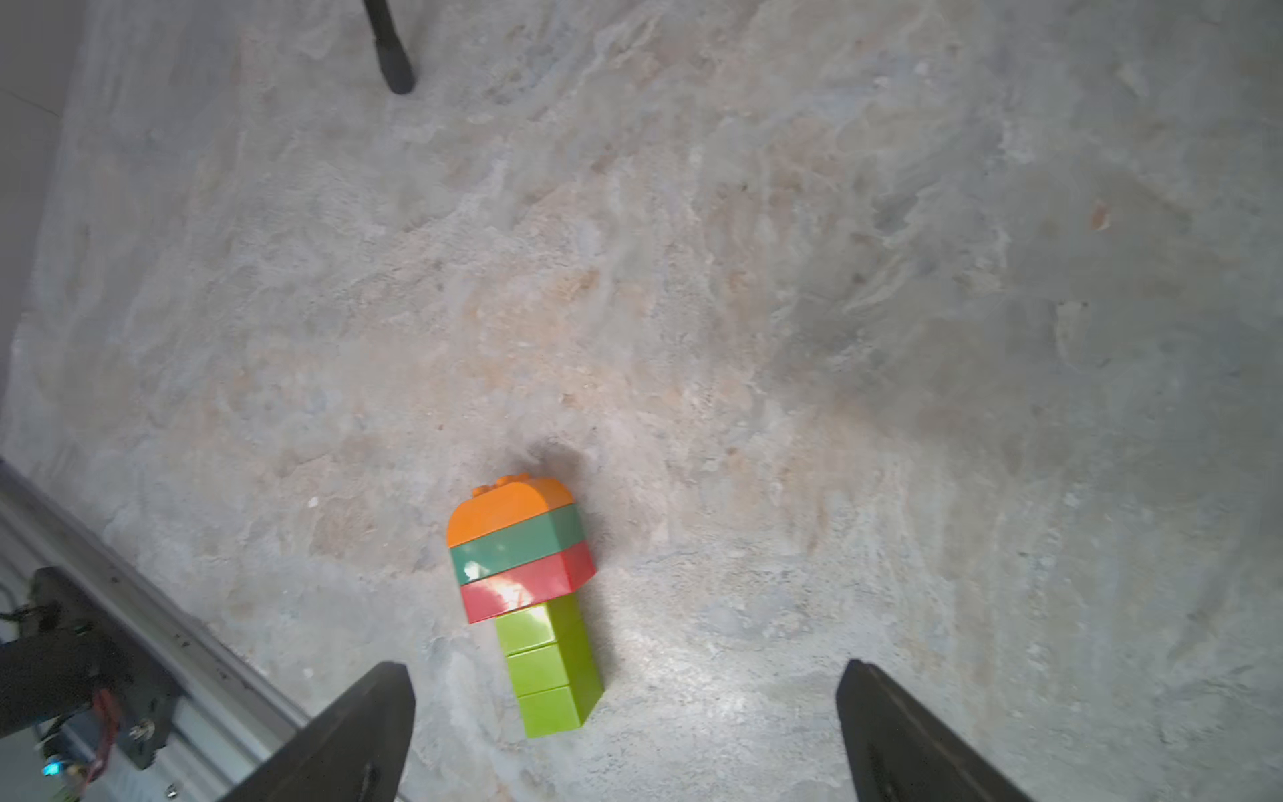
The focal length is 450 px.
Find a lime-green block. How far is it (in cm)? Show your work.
Location: (528, 627)
Opposite edges: (498, 637), (580, 612)
Size in pixels = √((580 - 498)² + (637 - 612)²) = 86 px
True size ≈ 4.3 cm
Distance from the camera = focal length × true size / size in pixels = 450 × 4.3 / 86 = 22.5 cm
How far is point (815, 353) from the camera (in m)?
0.22
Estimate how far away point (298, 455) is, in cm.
32.6
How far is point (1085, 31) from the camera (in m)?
0.19
